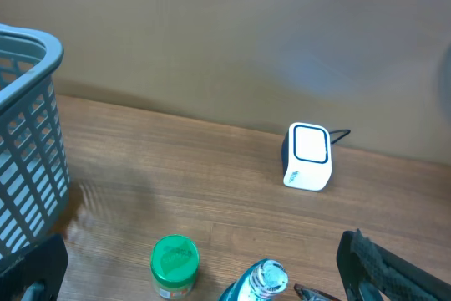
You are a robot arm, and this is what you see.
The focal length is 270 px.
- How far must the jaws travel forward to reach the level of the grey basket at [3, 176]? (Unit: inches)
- 7.2 inches
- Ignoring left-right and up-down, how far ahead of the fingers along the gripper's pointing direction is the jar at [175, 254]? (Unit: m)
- 0.197 meters
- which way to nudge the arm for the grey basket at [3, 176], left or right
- left
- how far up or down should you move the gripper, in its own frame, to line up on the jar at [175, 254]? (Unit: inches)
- down: 8.5 inches
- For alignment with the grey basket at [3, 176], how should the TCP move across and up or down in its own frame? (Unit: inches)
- left: 8.7 inches, down: 3.3 inches
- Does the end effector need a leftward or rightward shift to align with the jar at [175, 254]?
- left
